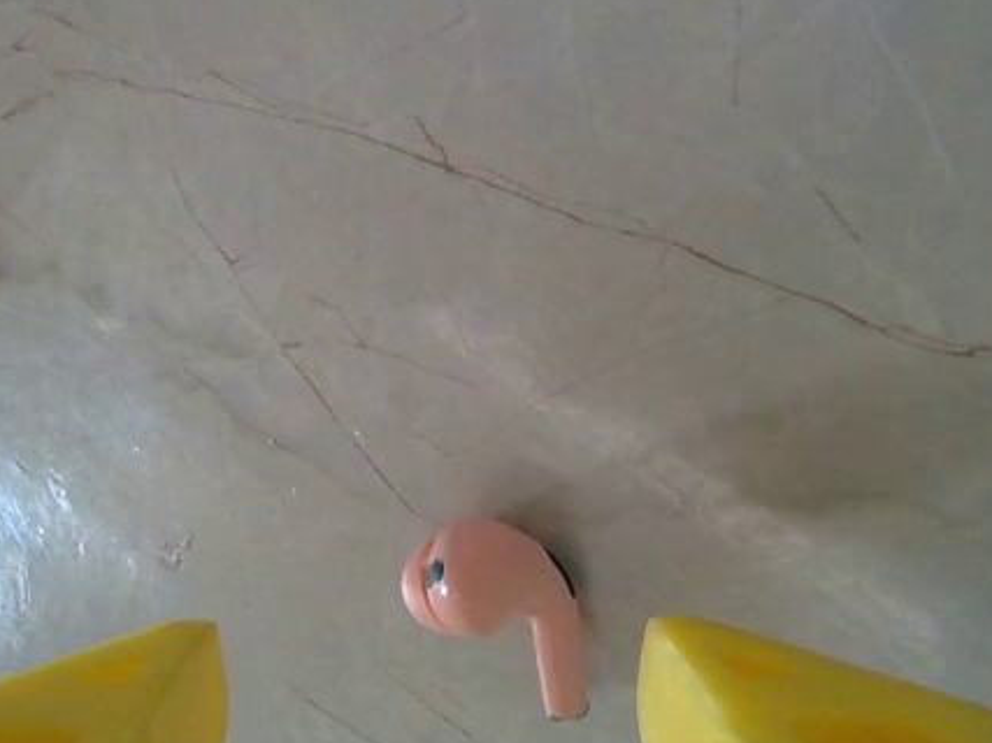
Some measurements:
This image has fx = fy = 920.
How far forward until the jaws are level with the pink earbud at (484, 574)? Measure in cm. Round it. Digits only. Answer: 2
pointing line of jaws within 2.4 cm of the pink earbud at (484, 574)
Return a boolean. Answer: true
